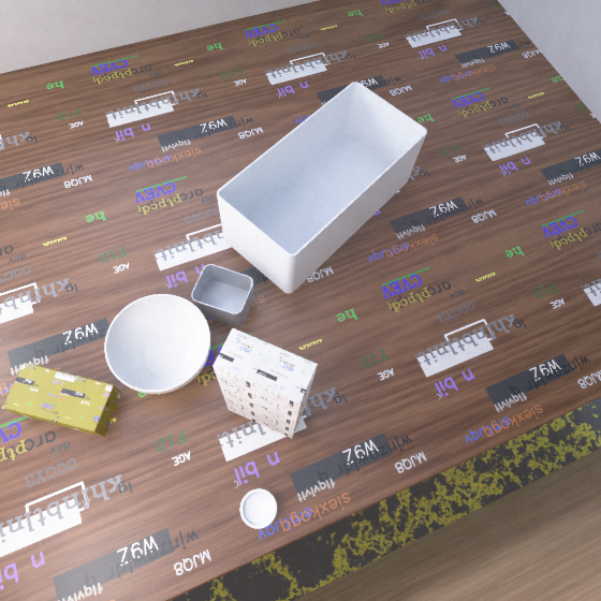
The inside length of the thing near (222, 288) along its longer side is 8 cm.
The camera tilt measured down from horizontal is 66°.
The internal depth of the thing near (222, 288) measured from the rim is 5 cm.
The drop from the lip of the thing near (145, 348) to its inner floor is 6 cm.
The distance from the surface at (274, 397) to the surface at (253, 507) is 23 cm.
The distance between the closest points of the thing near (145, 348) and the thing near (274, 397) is 5 cm.
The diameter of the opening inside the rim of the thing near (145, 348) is 14 cm.
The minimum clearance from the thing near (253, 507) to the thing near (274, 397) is 8 cm.
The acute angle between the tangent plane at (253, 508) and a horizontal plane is 0°.
